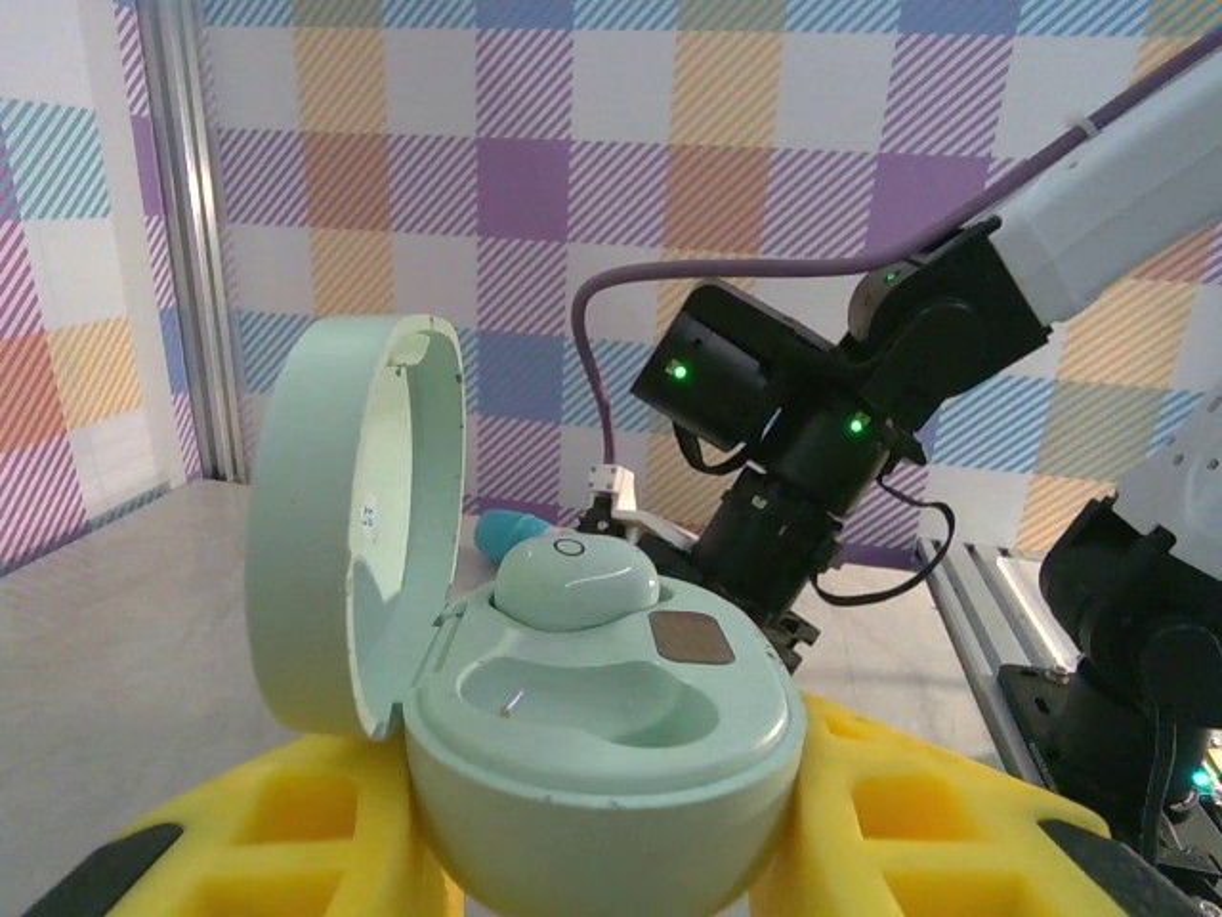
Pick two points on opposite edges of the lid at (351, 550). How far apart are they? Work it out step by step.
Real size ≈ 3.6 cm
Opposite edges: (334, 732), (373, 318)
Apparent size = √((373 − 334)² + (732 − 318)²) = 416 px
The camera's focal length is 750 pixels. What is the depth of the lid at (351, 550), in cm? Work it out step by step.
Distance = focal length × real size / apparent size = 750 × 3.6 / 416 = 6.5 cm
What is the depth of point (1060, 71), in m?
0.579
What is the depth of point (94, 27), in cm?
63.6
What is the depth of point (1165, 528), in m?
0.339
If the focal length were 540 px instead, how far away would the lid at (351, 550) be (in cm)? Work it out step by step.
Distance = focal length × real size / apparent size = 540 × 3.6 / 416 = 4.7 cm
